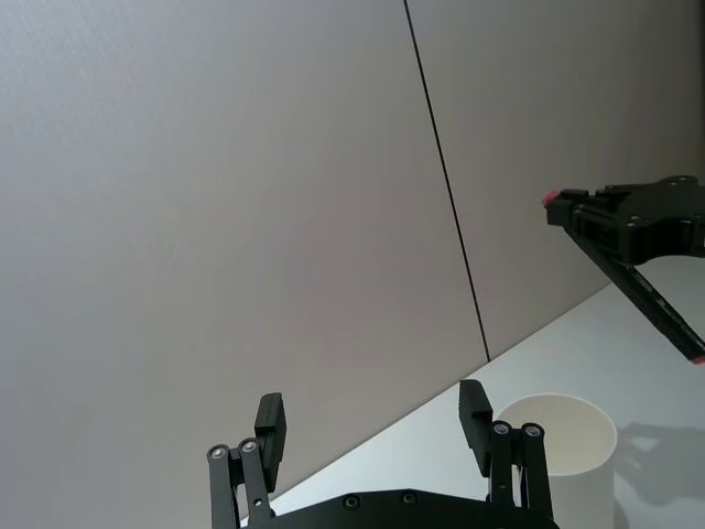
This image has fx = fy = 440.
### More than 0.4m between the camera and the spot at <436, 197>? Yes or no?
yes

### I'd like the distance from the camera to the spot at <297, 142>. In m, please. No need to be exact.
Roughly 0.46m from the viewpoint.

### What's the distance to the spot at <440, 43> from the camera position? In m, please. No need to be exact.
I'd say 0.52m.

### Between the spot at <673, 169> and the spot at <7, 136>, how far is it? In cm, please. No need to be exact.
Somewhere around 96cm.

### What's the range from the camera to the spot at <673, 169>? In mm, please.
The depth is 777mm.

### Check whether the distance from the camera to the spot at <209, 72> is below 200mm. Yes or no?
no

